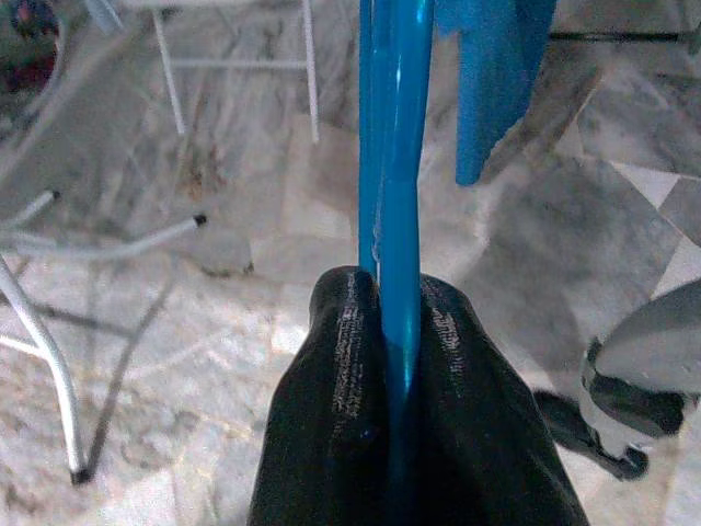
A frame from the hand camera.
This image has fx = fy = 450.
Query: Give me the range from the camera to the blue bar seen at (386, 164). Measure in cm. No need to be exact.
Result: Approx. 7 centimetres
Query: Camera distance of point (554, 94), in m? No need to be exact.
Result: Approx. 1.09 metres
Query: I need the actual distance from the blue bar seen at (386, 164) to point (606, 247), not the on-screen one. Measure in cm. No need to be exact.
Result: Approx. 94 centimetres
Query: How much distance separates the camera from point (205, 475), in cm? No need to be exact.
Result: Approx. 73 centimetres
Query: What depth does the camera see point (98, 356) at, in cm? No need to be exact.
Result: Approx. 86 centimetres
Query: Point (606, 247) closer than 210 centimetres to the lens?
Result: Yes
